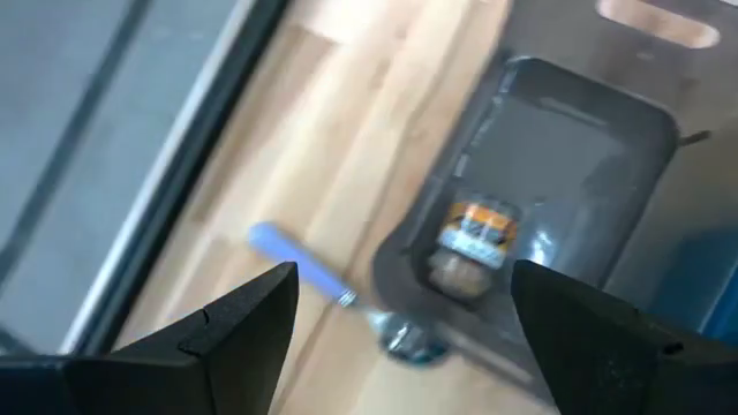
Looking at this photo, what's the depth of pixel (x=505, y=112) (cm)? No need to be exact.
25cm

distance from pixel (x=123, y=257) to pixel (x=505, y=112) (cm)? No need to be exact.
30cm

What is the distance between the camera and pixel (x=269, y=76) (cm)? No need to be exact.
29cm

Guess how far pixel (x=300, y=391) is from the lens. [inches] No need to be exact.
10in

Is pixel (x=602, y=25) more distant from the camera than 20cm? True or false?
true

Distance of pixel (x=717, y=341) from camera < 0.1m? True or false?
true

